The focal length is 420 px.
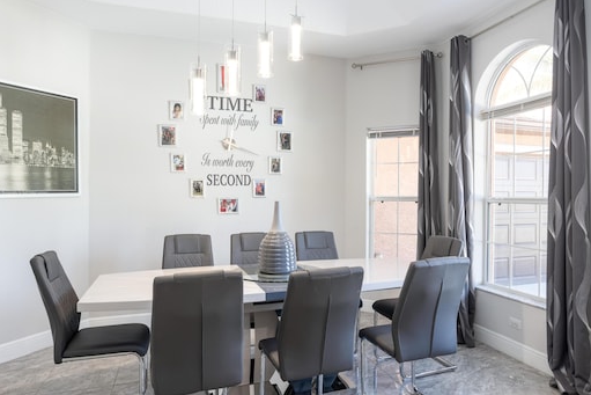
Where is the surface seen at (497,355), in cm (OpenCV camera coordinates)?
(168, 130, 340)

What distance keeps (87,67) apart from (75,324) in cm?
255

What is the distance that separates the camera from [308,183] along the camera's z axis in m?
4.74

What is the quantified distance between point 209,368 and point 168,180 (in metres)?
2.56

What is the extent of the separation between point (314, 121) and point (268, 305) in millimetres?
2603

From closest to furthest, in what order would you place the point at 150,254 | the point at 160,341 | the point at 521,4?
the point at 160,341, the point at 521,4, the point at 150,254

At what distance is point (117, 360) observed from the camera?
3407 millimetres

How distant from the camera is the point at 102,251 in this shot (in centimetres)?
410

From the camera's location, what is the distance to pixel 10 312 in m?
3.48

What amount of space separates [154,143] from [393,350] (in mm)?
3047

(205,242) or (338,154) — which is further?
(338,154)

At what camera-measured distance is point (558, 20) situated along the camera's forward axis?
2790 mm

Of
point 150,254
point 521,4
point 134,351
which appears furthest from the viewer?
point 150,254

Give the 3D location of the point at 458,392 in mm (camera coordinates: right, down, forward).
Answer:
(1102, 1312, 2780)

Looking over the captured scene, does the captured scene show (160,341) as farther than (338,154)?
No

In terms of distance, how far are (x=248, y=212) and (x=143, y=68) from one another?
1.76 metres

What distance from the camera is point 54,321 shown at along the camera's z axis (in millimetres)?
2259

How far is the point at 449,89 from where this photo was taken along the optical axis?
13.3 ft

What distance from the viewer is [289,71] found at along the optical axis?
15.2 feet

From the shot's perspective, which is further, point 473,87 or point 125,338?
point 473,87

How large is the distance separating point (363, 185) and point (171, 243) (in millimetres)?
2260

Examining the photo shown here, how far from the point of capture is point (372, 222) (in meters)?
4.78

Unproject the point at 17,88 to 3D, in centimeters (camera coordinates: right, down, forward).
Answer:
(-222, -87, 345)
